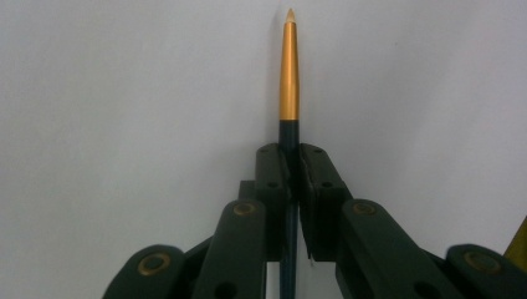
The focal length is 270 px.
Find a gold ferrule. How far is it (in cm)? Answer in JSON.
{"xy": [290, 86], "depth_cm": 9.5}
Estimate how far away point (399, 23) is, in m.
0.109
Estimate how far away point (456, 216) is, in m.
0.121
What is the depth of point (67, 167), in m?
0.100
